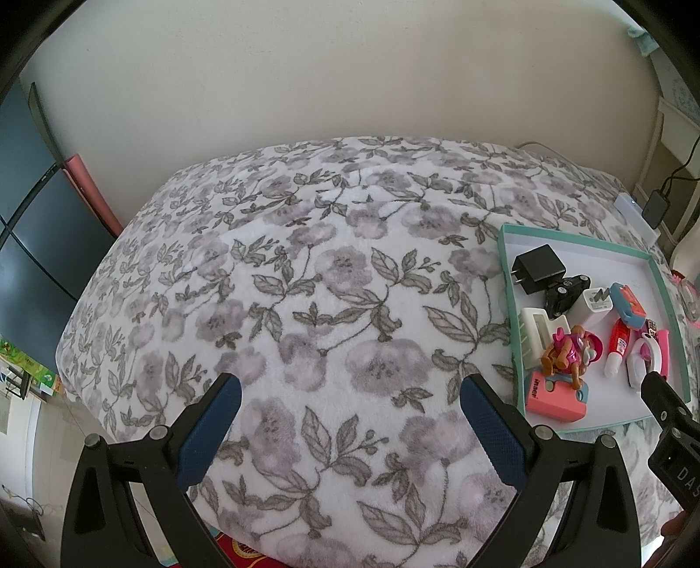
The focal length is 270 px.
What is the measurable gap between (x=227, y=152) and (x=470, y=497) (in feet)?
2.920

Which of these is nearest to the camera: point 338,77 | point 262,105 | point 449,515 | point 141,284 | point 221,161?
point 449,515

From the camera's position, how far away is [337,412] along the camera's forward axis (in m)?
0.225

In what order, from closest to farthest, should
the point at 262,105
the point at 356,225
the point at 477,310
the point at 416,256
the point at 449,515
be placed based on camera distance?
the point at 449,515 < the point at 477,310 < the point at 416,256 < the point at 356,225 < the point at 262,105

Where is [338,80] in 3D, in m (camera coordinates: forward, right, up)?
(0.437, -0.023, 0.478)

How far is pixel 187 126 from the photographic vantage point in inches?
22.67

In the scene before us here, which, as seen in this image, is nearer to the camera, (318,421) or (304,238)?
(318,421)

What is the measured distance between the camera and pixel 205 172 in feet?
1.948

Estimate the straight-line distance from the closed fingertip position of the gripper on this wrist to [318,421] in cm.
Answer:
12.2

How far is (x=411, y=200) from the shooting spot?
1.193ft

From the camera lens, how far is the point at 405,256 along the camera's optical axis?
0.310 m

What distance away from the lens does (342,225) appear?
358mm

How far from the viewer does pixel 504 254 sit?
0.849 ft

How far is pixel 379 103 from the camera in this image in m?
0.463

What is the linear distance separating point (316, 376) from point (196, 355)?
6.20 inches

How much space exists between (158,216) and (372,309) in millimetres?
603

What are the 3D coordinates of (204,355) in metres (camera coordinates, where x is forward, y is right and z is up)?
(0.281, -0.171, -0.065)

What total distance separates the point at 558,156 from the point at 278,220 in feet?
1.960

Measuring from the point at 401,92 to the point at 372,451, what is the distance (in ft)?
2.018

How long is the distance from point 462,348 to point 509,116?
518 millimetres

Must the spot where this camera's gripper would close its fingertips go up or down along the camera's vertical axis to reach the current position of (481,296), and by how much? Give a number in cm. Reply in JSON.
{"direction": "up", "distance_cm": 3.9}

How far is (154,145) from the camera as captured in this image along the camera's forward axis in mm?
640

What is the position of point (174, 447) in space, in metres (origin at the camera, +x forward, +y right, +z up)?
(0.057, -0.050, -0.042)

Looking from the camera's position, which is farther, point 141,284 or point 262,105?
point 262,105

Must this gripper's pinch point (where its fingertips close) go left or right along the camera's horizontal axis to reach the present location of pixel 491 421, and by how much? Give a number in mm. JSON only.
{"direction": "right", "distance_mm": 51}

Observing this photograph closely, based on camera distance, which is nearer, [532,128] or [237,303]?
[237,303]

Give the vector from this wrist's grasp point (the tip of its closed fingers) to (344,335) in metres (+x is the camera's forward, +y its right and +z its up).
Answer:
(0.137, -0.004, 0.000)
